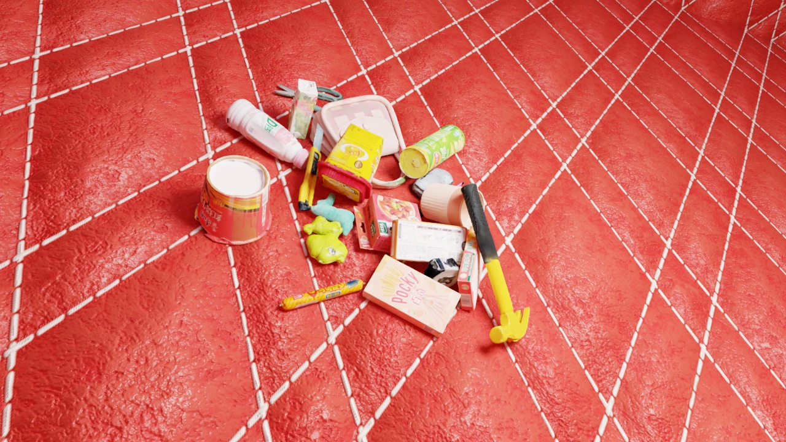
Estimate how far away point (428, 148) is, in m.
1.245
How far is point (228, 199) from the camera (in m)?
0.954
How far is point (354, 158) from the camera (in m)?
1.077
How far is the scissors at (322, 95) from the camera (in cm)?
134.6
